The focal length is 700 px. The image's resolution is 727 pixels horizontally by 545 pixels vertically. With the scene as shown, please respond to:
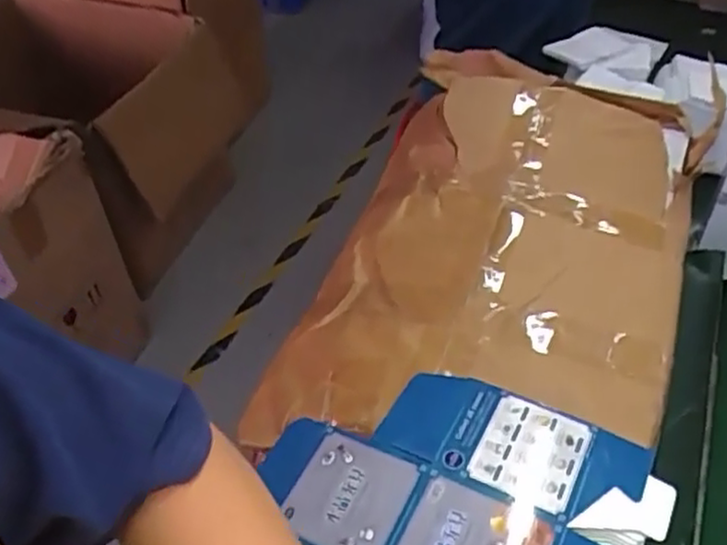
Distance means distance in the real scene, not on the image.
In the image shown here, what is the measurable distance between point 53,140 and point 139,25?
641mm

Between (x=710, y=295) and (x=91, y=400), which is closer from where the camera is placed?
(x=91, y=400)

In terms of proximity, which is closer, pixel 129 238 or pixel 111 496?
pixel 111 496

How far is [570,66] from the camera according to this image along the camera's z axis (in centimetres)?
90.1

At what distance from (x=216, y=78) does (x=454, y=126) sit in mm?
1170

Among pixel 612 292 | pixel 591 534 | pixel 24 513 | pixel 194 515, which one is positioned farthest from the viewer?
pixel 612 292

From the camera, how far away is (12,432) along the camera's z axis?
0.273 metres

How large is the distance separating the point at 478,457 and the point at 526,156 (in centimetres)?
38.2

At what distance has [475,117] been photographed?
0.771m

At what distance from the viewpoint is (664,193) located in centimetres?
71.7

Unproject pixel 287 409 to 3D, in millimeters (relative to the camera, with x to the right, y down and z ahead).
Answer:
(-62, 112, 581)

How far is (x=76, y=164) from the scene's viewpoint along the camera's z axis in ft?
3.991

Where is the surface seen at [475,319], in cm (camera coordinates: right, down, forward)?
(9.8, 4.1, 60.8)

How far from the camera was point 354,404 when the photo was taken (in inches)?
22.50

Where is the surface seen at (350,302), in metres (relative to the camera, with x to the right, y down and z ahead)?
(-0.012, 0.028, 0.658)

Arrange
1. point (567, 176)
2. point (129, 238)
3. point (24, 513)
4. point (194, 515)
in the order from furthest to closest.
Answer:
point (129, 238), point (567, 176), point (194, 515), point (24, 513)

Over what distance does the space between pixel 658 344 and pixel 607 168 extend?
223 millimetres

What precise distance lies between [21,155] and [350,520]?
1025mm

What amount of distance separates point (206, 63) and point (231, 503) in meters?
1.585

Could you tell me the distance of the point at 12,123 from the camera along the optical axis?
1221mm

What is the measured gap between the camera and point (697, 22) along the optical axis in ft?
3.535

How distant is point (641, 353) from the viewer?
588mm

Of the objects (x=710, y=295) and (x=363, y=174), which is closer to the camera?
(x=710, y=295)
